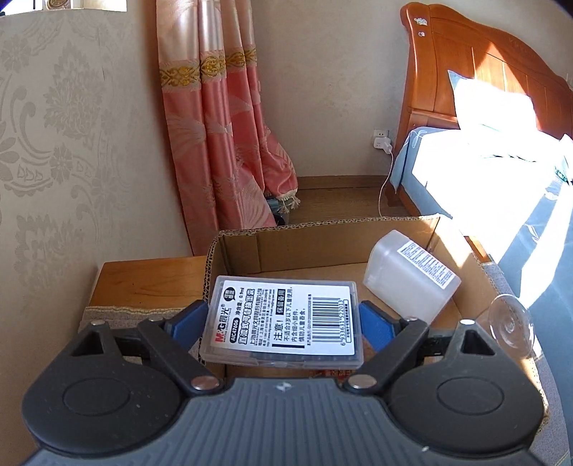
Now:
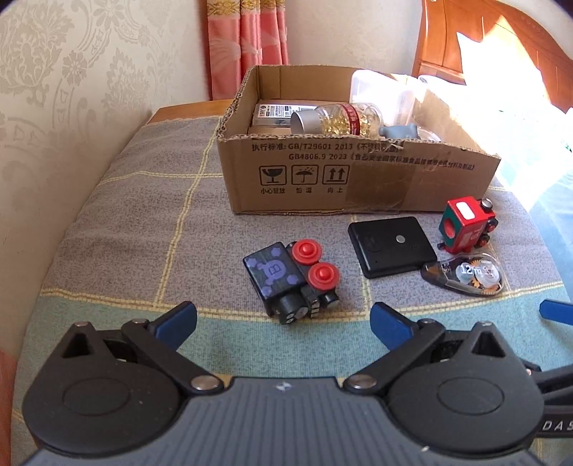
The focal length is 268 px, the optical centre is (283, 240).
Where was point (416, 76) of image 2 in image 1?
[406, 126]
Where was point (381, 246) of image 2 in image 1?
out of view
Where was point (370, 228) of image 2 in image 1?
out of view
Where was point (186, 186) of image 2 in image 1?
out of view
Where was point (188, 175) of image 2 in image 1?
hidden
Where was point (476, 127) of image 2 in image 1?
[481, 192]
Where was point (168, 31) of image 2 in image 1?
[102, 134]
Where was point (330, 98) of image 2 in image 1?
[332, 263]
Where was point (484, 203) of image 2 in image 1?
out of view
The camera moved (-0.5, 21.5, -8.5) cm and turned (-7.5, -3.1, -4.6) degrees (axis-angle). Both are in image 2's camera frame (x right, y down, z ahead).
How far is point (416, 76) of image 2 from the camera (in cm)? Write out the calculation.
Same point in image 1: (406, 126)
Lens distortion: too large to triangulate
Estimated depth ≈ 102.3 cm
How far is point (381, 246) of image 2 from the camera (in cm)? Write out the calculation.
Same point in image 1: out of view, so can't triangulate
Estimated depth ≈ 20.1 cm
